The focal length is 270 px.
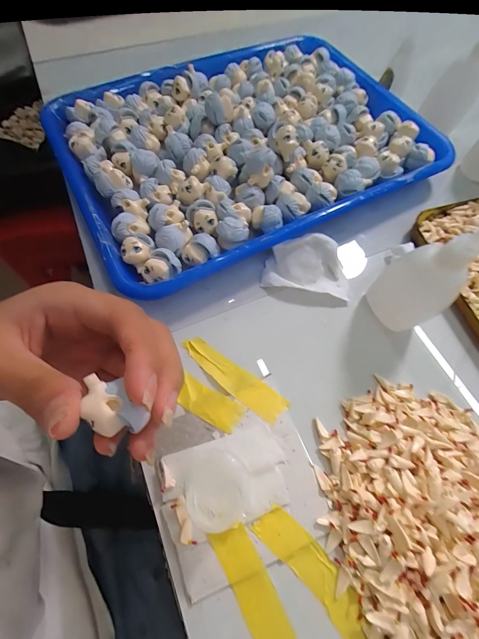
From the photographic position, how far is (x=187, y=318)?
0.675 ft

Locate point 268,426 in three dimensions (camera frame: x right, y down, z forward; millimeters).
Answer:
(19, 70, 176)

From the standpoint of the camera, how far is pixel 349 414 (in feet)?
0.596

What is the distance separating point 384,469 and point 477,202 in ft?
0.825

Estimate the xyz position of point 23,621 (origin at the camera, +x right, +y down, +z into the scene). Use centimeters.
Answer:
(-14.3, 20.0, 18.0)

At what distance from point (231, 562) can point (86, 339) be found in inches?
5.71

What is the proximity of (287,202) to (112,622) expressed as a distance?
388 millimetres

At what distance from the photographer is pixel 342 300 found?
0.708 ft

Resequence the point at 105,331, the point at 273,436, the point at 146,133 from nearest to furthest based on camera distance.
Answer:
the point at 105,331 → the point at 273,436 → the point at 146,133

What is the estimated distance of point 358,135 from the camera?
0.265 meters

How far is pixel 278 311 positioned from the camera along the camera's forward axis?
0.723 feet

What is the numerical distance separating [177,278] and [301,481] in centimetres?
15.4

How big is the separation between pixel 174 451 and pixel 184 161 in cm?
23.5

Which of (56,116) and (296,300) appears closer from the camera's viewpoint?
(296,300)

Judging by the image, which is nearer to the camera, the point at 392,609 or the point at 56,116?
the point at 392,609

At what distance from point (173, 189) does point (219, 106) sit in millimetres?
92

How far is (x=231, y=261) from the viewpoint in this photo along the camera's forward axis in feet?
0.651

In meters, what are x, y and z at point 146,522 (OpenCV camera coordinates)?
(-0.092, 0.201, 0.268)

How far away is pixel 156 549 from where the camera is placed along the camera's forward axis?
0.265 m

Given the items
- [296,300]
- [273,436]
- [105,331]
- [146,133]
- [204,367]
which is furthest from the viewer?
[146,133]

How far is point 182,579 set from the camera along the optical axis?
0.481 feet

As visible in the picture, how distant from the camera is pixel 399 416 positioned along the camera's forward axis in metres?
0.179

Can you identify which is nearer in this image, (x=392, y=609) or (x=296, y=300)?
(x=392, y=609)
